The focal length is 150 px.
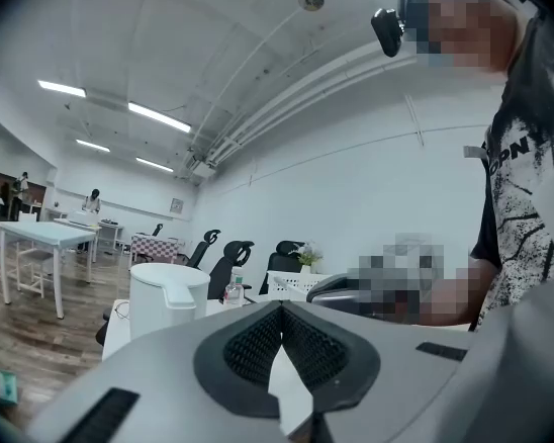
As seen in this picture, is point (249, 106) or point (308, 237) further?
point (249, 106)

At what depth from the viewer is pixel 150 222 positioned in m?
5.032

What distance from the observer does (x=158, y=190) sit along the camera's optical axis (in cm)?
515.3

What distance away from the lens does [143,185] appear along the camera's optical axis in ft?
15.494

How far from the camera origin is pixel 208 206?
14.761 feet

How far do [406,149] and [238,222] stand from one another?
2716mm

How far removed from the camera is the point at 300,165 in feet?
6.386

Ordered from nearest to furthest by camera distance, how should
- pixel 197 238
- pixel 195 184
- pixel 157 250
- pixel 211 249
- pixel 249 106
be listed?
pixel 249 106
pixel 157 250
pixel 211 249
pixel 197 238
pixel 195 184

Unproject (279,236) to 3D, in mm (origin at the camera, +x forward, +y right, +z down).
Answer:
(1978, 33, 192)

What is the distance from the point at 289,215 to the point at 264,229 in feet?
1.673

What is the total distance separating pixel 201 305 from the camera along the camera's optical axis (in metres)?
0.223

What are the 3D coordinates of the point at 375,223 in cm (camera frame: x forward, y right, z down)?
(116.1, 83.4, 0.9)

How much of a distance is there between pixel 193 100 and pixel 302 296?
394.1cm

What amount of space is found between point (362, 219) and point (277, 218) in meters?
1.111

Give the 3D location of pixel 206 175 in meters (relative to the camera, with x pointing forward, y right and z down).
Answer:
(4.525, -2.224, -1.466)

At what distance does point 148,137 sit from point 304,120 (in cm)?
467.8

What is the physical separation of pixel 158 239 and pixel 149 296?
12.163ft

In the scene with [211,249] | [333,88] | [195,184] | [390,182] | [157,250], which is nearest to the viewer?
[390,182]

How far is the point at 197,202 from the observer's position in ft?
19.021

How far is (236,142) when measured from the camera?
255.3 cm

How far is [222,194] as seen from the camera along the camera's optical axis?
12.421ft

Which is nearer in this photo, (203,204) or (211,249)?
(211,249)

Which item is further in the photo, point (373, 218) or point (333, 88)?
point (333, 88)
